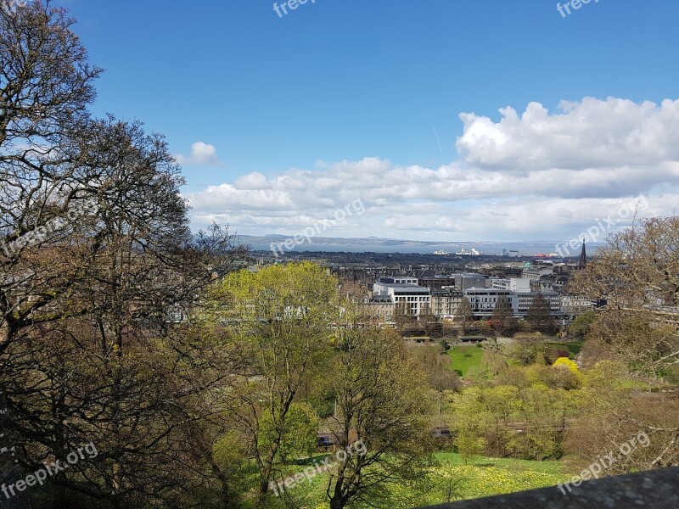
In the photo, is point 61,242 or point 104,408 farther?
point 61,242

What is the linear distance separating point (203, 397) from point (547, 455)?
2935 cm

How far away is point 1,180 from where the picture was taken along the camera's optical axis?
7410 millimetres

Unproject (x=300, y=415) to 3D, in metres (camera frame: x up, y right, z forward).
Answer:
(-6.74, -1.66, 17.84)

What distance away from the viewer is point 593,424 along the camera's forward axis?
16.0 meters

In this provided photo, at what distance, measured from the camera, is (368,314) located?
70.4ft

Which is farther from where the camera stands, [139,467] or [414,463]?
[414,463]

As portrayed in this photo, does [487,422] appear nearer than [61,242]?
No

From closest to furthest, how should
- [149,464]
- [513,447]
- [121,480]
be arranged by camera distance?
[121,480], [149,464], [513,447]

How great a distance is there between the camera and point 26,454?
19.8ft

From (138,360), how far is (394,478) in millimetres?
9497

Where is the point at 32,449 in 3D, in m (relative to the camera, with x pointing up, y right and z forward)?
(-3.51, -5.52, 7.66)

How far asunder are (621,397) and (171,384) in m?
19.7

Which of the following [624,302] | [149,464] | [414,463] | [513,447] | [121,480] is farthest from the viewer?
[513,447]

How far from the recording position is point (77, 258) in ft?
23.1

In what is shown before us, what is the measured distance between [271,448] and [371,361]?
16.4ft

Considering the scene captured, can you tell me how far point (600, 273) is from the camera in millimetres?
11312

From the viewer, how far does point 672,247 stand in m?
10.6

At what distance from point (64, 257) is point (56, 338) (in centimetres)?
216

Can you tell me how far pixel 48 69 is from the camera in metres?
7.70

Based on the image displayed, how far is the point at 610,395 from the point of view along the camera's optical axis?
63.4ft

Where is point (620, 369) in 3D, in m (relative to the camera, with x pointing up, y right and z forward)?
(-3.47, 8.48, 12.83)

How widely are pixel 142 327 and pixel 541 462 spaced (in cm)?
2683
